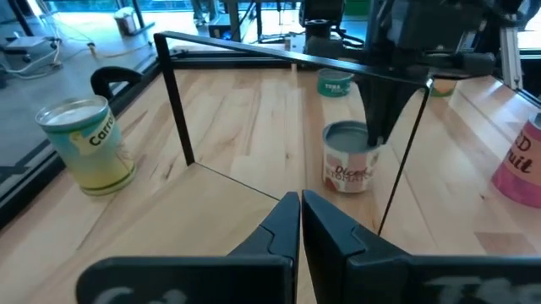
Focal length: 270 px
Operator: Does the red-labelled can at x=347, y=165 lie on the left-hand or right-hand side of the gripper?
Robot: Right
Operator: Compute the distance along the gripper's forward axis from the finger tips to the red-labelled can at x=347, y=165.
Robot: 17.4 centimeters
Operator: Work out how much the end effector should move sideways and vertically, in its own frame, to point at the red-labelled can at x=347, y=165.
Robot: 6.8 centimeters to the right, 5.4 centimeters down
